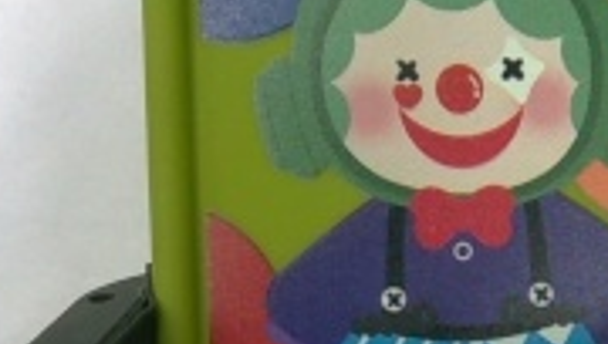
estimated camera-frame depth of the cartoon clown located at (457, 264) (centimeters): 7.9
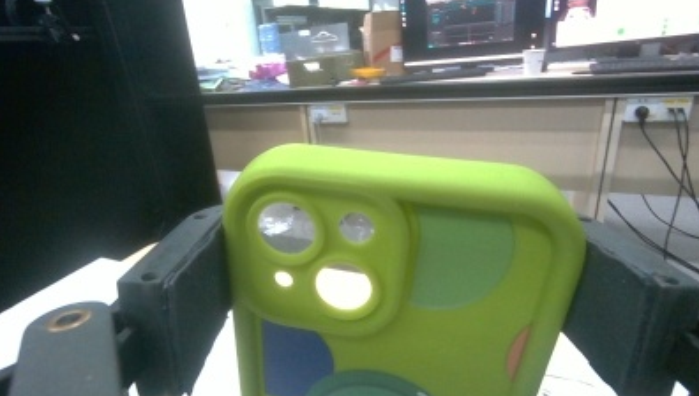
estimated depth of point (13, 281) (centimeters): 109.3
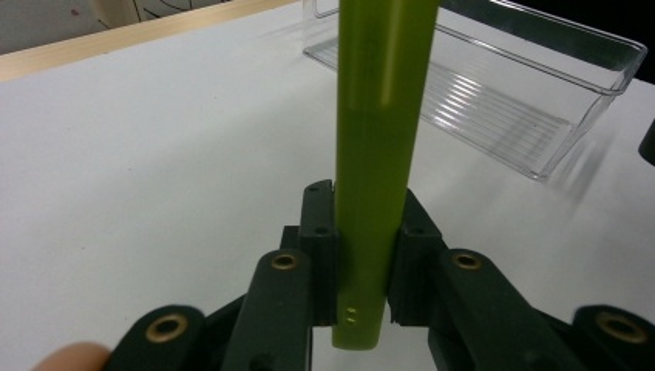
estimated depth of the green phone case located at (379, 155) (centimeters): 6.8
